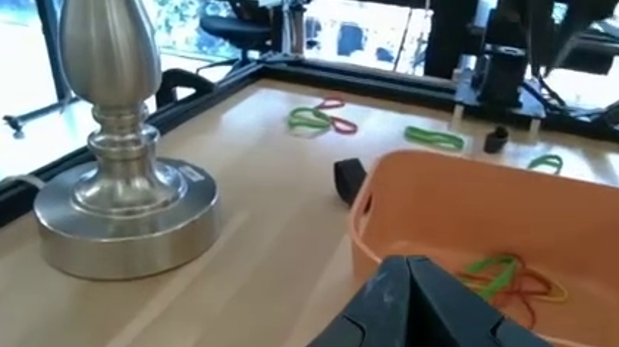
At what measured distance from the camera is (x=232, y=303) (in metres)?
0.309

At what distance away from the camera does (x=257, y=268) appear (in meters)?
0.341

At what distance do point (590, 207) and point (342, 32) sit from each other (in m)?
2.954

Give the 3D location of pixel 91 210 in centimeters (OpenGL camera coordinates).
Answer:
(-14.7, -2.5, -33.3)

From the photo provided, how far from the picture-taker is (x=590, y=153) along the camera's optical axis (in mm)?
574

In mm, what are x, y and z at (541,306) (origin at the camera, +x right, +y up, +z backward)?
(161, -93, -313)

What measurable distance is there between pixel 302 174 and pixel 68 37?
0.783ft

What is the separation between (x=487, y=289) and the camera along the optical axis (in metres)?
0.321

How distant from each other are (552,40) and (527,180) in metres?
0.095

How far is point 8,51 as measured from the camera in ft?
12.054

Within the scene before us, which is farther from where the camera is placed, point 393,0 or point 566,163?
point 393,0

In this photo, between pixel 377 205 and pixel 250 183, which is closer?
pixel 377 205

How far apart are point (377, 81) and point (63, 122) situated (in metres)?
2.474

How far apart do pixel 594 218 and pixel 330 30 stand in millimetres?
2981

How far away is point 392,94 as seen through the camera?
702mm

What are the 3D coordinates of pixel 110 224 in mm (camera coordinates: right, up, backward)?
(-131, -34, -324)

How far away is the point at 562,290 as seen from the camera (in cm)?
32.6

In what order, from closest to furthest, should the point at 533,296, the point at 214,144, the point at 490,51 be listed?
the point at 533,296 < the point at 214,144 < the point at 490,51

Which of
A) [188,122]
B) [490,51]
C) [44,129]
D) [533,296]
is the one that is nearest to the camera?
[533,296]

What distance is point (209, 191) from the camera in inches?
14.61

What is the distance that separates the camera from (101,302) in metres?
0.304

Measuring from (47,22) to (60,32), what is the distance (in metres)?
2.723

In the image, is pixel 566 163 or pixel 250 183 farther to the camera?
pixel 566 163
